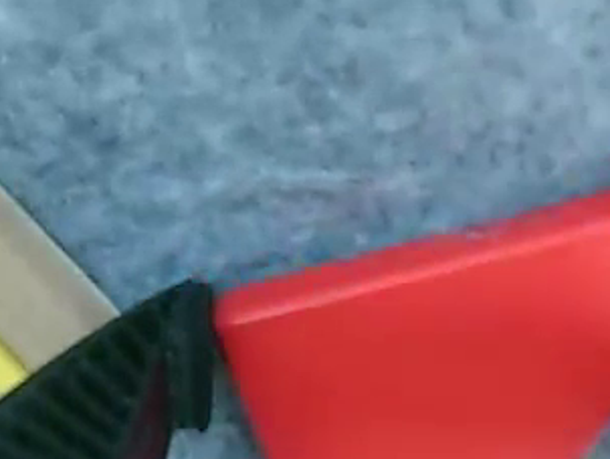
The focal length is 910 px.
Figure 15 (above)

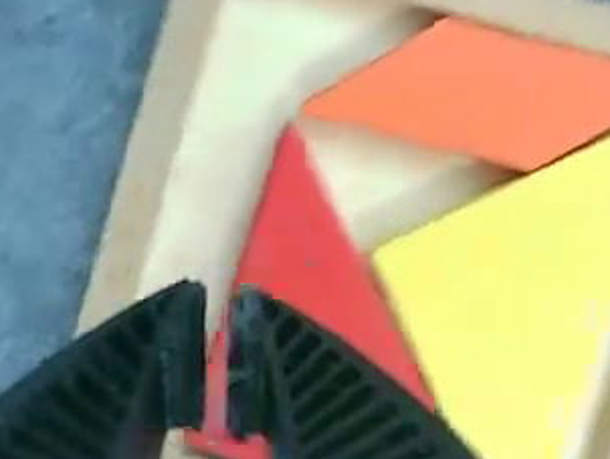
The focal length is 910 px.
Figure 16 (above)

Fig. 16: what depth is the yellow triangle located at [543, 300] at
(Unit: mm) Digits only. 201
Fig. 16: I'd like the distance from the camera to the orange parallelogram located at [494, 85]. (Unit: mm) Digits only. 194
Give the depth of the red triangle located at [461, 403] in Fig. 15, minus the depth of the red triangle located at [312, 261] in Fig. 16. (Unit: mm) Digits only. -72
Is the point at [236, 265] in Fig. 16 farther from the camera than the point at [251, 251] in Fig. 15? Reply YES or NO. YES
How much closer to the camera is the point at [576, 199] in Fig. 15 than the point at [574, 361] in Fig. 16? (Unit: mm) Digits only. 78
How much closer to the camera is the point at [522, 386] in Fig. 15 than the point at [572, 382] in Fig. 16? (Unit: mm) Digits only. 76
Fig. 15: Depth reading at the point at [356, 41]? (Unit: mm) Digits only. 118
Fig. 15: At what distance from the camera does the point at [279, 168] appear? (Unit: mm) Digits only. 128
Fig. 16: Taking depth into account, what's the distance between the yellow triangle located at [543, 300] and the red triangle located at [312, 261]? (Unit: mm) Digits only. 49
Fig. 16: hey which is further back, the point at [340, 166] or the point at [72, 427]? point at [340, 166]
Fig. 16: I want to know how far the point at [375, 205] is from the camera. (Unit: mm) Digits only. 200
